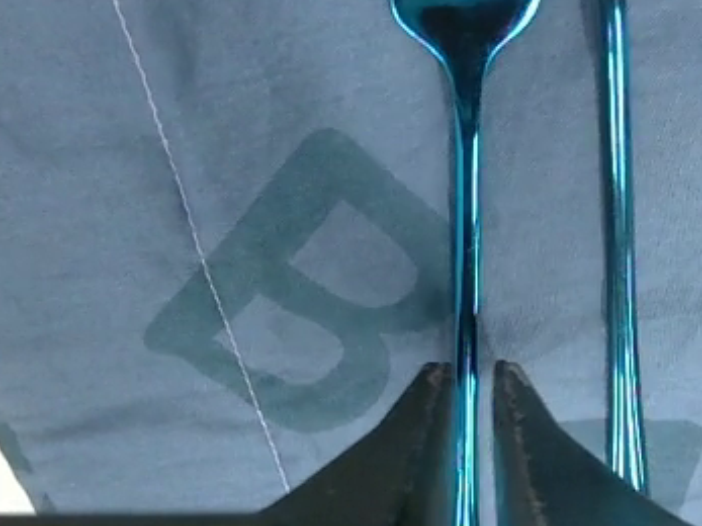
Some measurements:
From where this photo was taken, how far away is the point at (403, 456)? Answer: around 97 millimeters
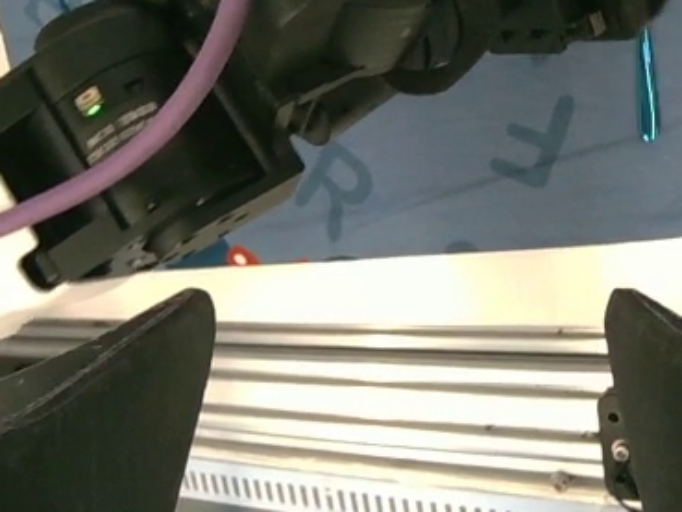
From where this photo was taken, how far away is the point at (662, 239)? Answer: around 391 millimeters
